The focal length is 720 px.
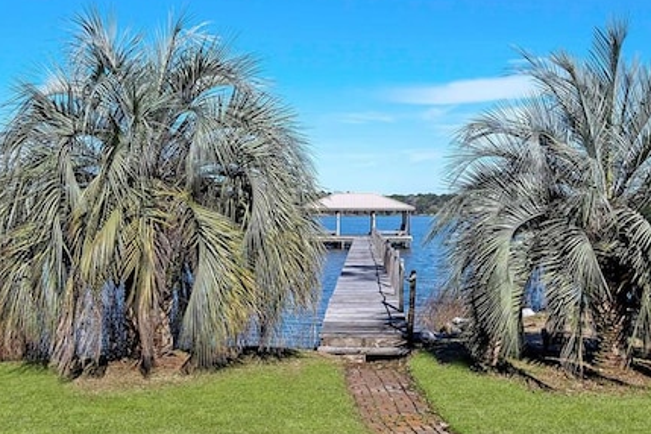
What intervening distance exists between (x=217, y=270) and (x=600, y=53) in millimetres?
5005

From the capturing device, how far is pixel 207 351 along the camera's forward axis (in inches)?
319

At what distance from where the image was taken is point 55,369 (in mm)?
8496

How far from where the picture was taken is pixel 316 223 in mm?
9098

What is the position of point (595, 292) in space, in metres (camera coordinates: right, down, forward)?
(2.88, 0.80, 7.53)

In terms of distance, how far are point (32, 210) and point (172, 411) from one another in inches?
106

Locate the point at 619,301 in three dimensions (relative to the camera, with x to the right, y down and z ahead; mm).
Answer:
(3325, 955, 7950)

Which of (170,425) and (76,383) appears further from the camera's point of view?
(76,383)

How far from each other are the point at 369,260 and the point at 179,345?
17161mm

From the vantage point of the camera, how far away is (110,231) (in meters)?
7.55

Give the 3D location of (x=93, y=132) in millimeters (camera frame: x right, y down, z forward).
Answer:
(-2540, -929, 8177)

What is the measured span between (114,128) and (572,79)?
5.19 metres

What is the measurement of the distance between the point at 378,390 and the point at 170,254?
280cm

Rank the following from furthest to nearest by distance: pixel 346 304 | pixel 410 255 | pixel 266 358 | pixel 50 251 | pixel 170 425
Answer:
pixel 410 255
pixel 346 304
pixel 266 358
pixel 50 251
pixel 170 425

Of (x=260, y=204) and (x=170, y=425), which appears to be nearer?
(x=170, y=425)

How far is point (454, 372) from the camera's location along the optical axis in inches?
335

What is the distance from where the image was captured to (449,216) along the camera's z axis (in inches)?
336

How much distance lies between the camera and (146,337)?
8.04m

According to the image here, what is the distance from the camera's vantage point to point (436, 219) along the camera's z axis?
28.2 ft

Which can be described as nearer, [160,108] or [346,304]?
[160,108]

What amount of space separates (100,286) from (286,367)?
2.46m

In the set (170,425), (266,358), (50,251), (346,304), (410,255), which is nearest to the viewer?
(170,425)

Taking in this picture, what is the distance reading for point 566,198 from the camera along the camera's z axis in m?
7.92
